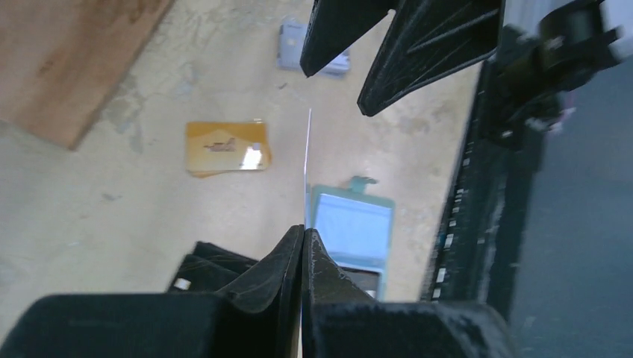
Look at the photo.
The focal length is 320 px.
Of the surface at (x=588, y=166) and the surface at (x=610, y=41), the one in front from the camera's view is the surface at (x=610, y=41).
The range from the camera to the surface at (x=304, y=187) is 38 cm.
Checking the surface at (x=242, y=205) against the surface at (x=364, y=136), the one with less depth is the surface at (x=242, y=205).
The depth of the surface at (x=483, y=46) is 17 cm.
